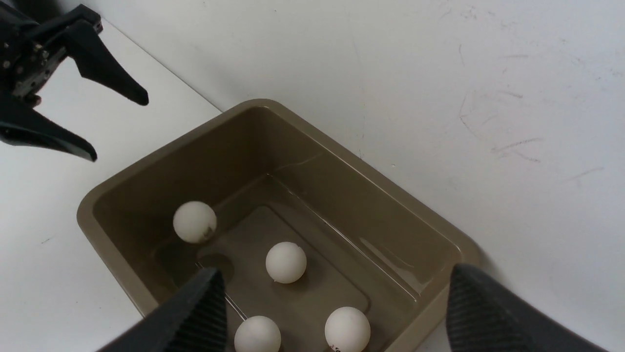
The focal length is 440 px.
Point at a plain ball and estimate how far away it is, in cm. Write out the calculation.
Pixel: (285, 262)
Endpoints: (265, 262), (306, 262)
Apparent span = 306 - 265 = 41 px
Physical span: about 3.9 cm
Distance from the camera = focal length * physical span / apparent span = 440 * 3.9 / 41 = 41.9 cm
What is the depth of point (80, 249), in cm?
48.3
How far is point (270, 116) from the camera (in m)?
0.478
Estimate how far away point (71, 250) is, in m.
0.483
